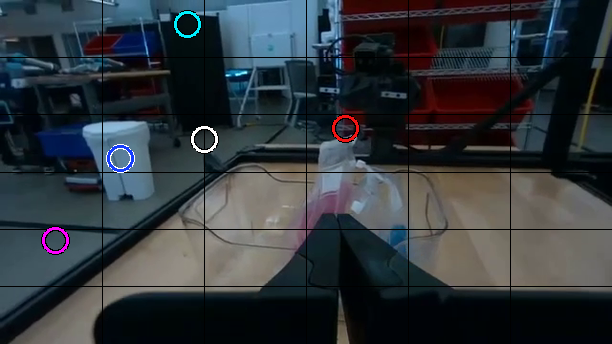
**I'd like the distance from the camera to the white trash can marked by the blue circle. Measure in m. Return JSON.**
{"estimate_m": 2.39}

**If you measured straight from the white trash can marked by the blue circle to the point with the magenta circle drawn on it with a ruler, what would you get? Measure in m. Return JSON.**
{"estimate_m": 0.71}

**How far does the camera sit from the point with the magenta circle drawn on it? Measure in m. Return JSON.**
{"estimate_m": 1.98}

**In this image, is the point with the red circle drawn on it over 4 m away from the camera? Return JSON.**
{"estimate": false}

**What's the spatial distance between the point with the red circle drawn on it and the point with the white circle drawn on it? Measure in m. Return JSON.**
{"estimate_m": 2.87}

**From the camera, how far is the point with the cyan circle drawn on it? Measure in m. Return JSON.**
{"estimate_m": 4.31}

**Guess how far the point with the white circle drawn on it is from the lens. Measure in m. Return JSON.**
{"estimate_m": 4.35}

